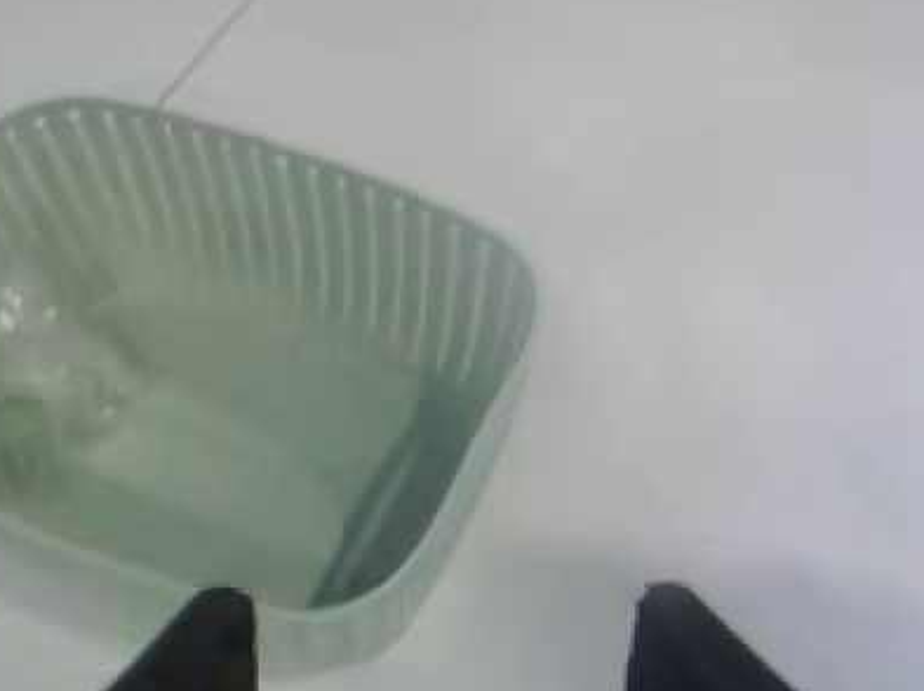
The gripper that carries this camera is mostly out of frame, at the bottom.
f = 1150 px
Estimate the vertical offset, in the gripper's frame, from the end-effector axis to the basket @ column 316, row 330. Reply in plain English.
The gripper should go 7.8 cm down.

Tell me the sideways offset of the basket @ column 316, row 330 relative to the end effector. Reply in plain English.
Around 4.5 cm left.

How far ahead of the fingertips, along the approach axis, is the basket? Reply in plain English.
32.6 cm.

